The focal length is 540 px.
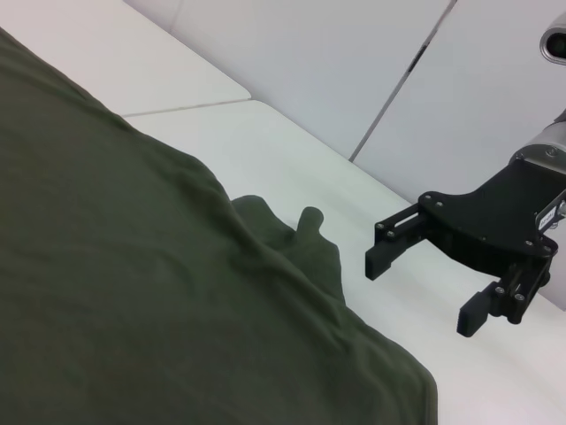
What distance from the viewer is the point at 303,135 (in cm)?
84.5

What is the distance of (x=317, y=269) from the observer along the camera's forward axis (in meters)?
0.517

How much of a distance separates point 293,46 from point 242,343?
57.7cm

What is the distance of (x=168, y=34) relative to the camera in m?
0.903

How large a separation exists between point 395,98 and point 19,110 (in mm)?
516

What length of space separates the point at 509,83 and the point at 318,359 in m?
0.504

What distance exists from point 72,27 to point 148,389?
560 millimetres

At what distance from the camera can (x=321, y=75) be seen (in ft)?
2.733

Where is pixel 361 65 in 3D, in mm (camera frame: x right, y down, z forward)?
(125, -222, 802)

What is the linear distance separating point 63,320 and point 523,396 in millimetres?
432

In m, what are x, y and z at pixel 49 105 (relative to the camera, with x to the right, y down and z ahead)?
(-0.216, -0.105, 0.517)

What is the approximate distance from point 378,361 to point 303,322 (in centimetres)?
6.7

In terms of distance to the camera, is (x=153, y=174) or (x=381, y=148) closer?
(x=153, y=174)

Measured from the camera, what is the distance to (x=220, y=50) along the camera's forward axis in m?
0.892

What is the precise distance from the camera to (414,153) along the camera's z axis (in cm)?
80.6

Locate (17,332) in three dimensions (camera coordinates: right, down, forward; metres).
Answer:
(-0.142, 0.064, 0.299)

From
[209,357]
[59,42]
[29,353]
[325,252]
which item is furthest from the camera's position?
[59,42]

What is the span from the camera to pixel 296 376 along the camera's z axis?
383 millimetres

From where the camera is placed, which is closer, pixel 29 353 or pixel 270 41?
pixel 29 353

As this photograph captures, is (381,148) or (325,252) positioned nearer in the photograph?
(325,252)

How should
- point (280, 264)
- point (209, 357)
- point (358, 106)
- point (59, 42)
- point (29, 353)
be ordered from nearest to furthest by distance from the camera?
point (29, 353) < point (209, 357) < point (280, 264) < point (59, 42) < point (358, 106)

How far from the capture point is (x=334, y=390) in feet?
1.279

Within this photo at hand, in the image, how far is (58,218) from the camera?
396mm
